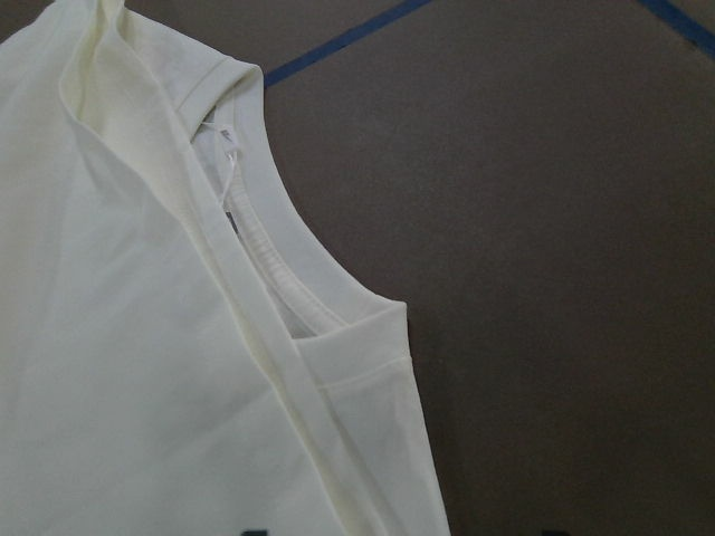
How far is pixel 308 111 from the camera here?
0.889 feet

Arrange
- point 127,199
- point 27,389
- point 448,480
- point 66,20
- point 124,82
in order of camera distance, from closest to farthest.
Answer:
point 448,480, point 27,389, point 127,199, point 124,82, point 66,20

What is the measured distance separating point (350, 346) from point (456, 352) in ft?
0.134

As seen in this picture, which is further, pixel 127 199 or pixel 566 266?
pixel 127 199

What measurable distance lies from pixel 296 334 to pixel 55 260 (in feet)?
0.453

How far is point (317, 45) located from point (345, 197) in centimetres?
10.8

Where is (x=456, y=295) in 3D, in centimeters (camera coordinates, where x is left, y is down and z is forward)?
(-3.9, 1.2, 20.8)

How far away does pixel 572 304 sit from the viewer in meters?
0.196

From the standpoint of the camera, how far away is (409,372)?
0.635 ft

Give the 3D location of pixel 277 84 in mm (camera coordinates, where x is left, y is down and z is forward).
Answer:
(45, -101, 285)

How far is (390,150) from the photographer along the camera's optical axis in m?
0.248

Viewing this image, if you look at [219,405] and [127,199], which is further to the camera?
[127,199]

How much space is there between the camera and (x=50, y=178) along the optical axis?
0.941ft

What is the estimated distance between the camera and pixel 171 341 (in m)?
0.222

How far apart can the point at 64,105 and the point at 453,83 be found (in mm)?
232

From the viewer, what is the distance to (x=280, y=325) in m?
0.214

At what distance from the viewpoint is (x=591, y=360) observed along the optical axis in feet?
0.609

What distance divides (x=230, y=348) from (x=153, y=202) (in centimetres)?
9.4

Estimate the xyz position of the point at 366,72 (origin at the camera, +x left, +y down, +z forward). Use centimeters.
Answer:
(-0.4, -10.3, 27.4)

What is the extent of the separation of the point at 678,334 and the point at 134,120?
0.944ft

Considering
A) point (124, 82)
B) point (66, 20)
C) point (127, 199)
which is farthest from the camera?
point (66, 20)

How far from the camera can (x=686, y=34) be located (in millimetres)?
241

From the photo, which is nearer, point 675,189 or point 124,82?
point 675,189
